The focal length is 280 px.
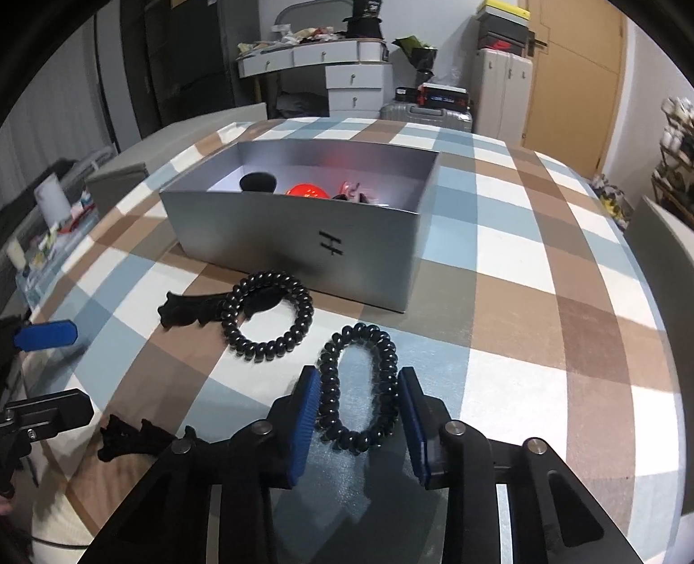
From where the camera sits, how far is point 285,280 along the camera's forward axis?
15.6 centimetres

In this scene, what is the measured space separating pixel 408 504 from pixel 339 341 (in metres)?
0.09

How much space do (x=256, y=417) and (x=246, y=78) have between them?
2.18 metres

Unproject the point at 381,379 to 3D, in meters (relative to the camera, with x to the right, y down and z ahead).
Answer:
(0.015, 0.045, 0.121)

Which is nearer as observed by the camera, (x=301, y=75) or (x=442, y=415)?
(x=442, y=415)

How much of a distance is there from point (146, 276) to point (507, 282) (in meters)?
0.28

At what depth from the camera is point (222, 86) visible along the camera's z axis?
143.2 cm

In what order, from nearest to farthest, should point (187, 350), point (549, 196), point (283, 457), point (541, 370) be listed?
1. point (283, 457)
2. point (541, 370)
3. point (187, 350)
4. point (549, 196)

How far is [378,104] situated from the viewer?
4.580ft

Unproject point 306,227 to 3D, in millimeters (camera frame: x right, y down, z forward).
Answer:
(-20, -27, 136)

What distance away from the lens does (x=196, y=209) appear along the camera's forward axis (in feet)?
0.52

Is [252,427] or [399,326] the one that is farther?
[399,326]

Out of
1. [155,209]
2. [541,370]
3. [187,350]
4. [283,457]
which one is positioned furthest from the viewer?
[155,209]

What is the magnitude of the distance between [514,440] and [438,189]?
237 mm

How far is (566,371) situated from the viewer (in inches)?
4.59

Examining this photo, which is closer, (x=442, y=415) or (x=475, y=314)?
(x=442, y=415)

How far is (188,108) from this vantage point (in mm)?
1613

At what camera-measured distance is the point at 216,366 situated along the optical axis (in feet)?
0.45

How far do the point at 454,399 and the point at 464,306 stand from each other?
0.196 feet

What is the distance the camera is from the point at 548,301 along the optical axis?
6.04 inches

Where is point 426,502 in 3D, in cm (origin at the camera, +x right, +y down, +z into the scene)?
(3.2, 9.0, 8.4)

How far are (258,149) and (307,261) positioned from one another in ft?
0.46

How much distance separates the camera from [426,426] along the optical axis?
73 mm
